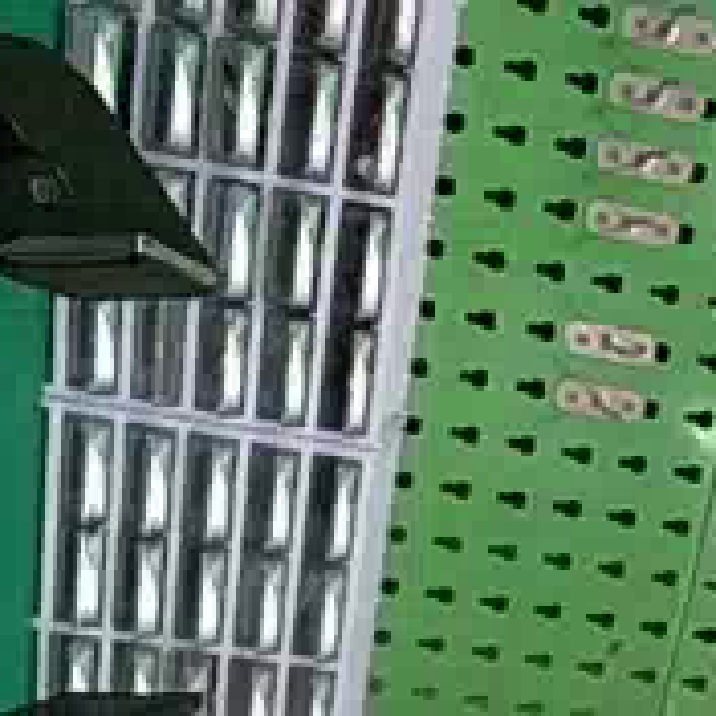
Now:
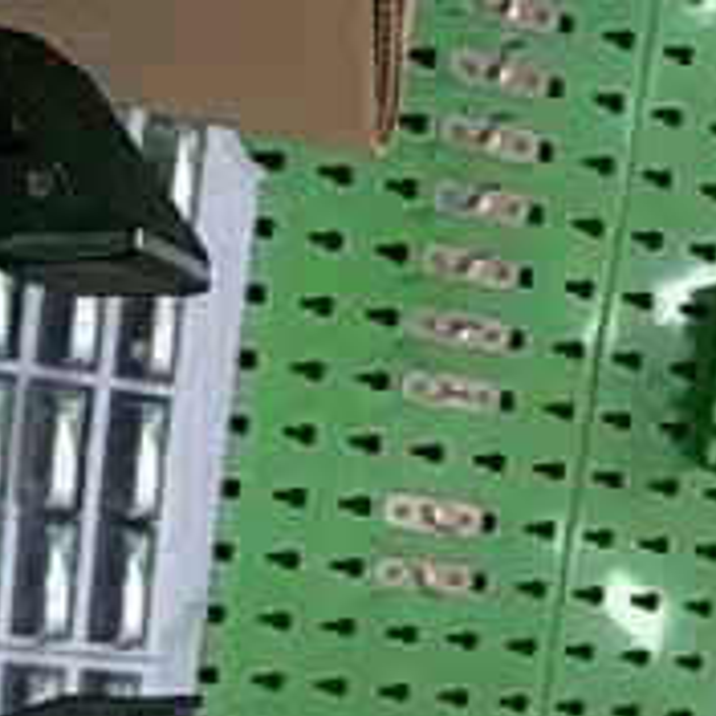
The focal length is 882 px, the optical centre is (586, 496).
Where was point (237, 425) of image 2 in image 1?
[434, 249]
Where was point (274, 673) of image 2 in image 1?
[462, 482]
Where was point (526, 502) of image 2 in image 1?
[699, 334]
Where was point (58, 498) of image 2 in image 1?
[298, 298]
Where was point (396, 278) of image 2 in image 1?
[585, 113]
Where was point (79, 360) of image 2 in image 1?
[315, 170]
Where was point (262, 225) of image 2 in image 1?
[462, 55]
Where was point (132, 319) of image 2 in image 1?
[357, 136]
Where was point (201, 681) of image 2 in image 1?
[398, 485]
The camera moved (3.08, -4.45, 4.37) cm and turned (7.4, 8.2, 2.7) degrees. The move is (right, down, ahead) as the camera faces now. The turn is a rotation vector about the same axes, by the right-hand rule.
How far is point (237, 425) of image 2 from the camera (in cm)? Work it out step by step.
Same point in image 1: (434, 249)
Lens distortion: small
With the camera's turn undone = (434, 249) rotated by (-7.4, -8.2, -2.7) degrees = (297, 372)
Disparity in x = 297 - 237 = 60 px
Pixels from centre = 297 - 586 = -289 px
Depth = (focal length · move right - pixels from centre · move ahead) / disparity = (882 · 3.08 - (-289) · 4.37) / 60 = (2716.56 - (-1262.93)) / 60 = 3979.49 / 60 = 66.3 cm
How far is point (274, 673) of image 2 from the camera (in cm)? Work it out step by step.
Same point in image 1: (462, 482)
Lens distortion: small
With the camera's turn undone = (462, 482) rotated by (-7.4, -8.2, -2.7) degrees = (330, 607)
Disparity in y = 607 - 673 = -66 px
Pixels from centre = 607 - 496 = 111 px
Depth = (focal length · move down - pixels from centre · move ahead) / disparity = (882 · (-4.45) - 111 · 4.37) / (-66) = (-3924.9 - 485.07) / (-66) = -4409.97 / (-66) = 66.8 cm
